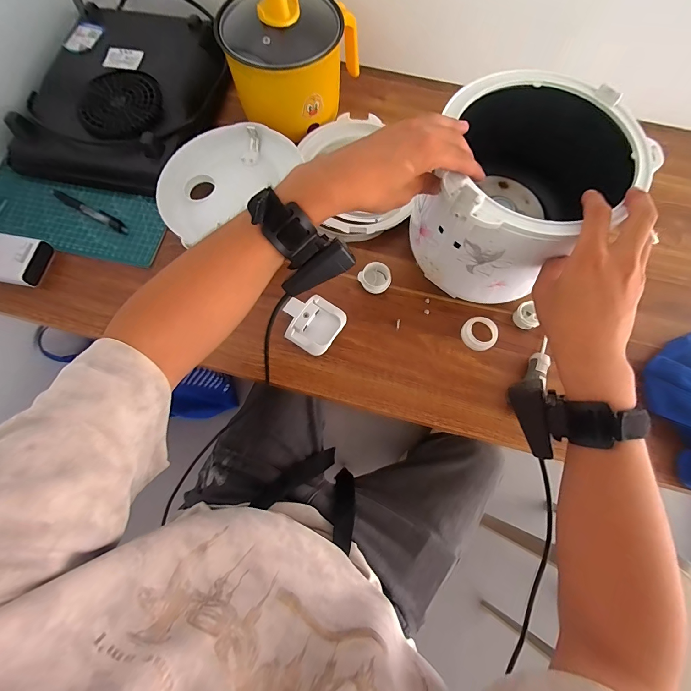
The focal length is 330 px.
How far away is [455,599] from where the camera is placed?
1013mm

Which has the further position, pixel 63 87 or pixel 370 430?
pixel 370 430

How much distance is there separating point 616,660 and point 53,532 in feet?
1.24

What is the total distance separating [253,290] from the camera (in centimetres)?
28.7

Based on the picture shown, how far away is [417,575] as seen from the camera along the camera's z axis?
0.48 meters

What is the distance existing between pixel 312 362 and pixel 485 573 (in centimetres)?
98.3

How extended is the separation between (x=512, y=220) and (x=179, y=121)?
0.49 m

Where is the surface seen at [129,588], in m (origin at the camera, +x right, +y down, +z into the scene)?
(-0.142, 0.160, 0.214)

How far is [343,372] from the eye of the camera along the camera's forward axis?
42.8cm

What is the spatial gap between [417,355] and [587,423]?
20.9cm

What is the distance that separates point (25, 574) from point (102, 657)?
0.06 meters

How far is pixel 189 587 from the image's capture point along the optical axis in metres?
0.25

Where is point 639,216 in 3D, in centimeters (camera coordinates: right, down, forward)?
(24.4, -10.7, 27.1)

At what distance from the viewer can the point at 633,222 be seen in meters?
0.27

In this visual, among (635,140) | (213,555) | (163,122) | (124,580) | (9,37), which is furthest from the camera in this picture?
(9,37)

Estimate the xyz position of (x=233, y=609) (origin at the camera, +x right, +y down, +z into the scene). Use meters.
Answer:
(-0.085, 0.201, 0.249)

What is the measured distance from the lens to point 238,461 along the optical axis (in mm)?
539

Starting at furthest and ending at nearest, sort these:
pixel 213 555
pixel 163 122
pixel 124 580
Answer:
pixel 163 122
pixel 213 555
pixel 124 580

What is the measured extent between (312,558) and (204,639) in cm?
18.4

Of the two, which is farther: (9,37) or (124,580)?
(9,37)

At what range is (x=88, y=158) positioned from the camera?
48.0 cm

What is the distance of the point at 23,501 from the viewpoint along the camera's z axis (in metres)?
0.18

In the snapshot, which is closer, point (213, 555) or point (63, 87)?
point (213, 555)
